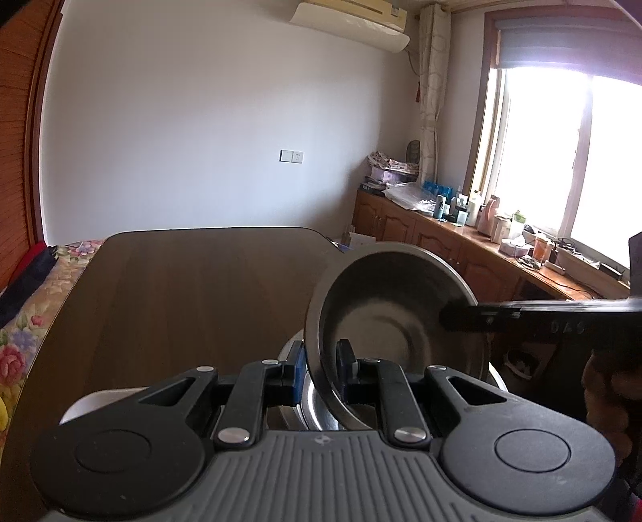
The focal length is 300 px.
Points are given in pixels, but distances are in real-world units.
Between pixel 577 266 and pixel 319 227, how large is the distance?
5.724 ft

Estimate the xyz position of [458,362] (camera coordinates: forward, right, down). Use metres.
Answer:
(0.185, 0.092, 0.058)

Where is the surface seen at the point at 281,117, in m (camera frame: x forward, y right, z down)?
(1.751, -0.281, -1.052)

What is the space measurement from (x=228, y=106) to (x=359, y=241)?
1286mm

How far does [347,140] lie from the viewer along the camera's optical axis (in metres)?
1.982

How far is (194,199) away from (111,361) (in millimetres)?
1794

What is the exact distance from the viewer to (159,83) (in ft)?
4.387

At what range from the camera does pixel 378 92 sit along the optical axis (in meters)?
1.878

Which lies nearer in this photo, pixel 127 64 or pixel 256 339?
pixel 256 339

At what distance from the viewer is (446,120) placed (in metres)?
1.719

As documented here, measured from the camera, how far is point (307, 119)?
1816 mm

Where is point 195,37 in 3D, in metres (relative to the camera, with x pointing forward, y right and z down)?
(1.274, -0.804, -1.501)

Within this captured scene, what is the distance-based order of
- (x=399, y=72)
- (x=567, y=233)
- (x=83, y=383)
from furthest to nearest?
(x=399, y=72)
(x=567, y=233)
(x=83, y=383)

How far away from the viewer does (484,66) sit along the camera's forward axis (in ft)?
4.350

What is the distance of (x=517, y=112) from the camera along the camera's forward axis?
1346 mm

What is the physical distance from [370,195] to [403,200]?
1.225ft

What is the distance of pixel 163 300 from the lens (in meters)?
0.320

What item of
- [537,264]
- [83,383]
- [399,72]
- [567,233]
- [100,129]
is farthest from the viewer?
[399,72]

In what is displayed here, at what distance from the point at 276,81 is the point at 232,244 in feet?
5.400

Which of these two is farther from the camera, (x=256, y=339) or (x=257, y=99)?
(x=257, y=99)

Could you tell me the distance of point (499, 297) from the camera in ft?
3.714

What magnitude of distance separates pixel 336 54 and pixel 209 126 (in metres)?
1.003

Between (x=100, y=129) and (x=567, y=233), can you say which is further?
(x=100, y=129)
